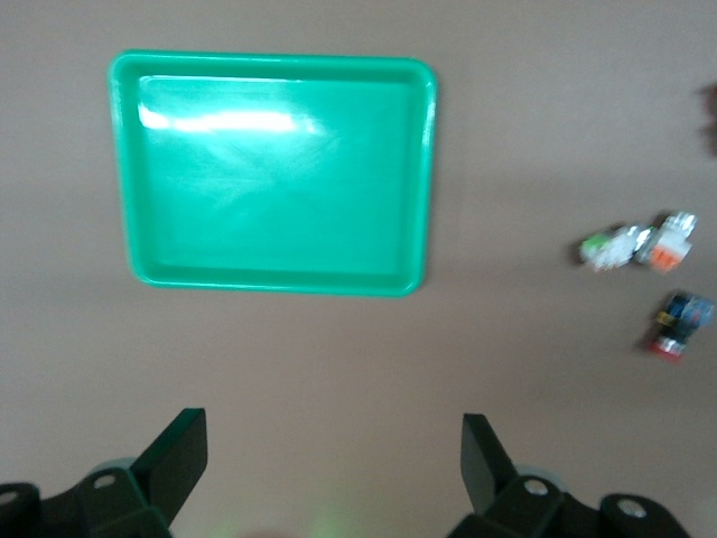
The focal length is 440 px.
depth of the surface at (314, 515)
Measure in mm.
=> 621
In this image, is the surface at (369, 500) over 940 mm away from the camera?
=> nope
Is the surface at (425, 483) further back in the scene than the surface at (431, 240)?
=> yep
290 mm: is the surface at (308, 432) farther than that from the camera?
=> yep
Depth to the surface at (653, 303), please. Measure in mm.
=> 523
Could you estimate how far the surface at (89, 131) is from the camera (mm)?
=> 477
